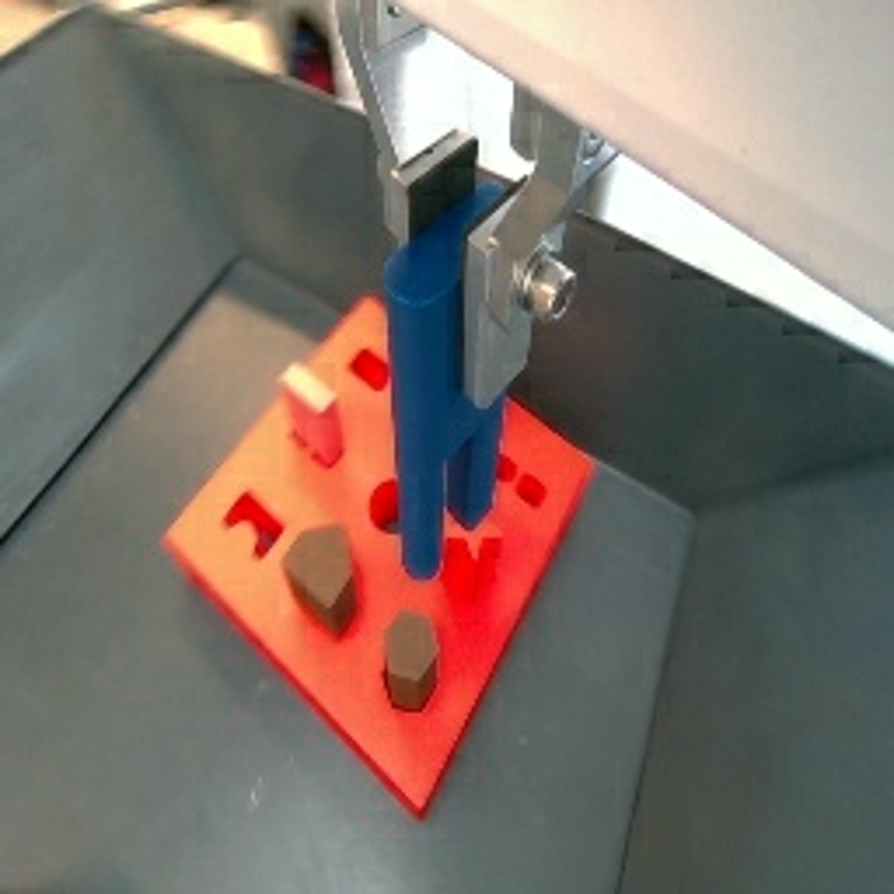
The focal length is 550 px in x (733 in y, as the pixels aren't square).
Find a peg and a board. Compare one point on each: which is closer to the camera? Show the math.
Peg: at (323, 574), depth ≈ 32.8 cm
Board: at (260, 577), depth ≈ 37.8 cm
Compare the depths: 32.8 < 37.8
Closer to the camera: peg
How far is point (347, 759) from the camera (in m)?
0.378
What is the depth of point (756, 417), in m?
0.408
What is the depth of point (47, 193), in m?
0.462
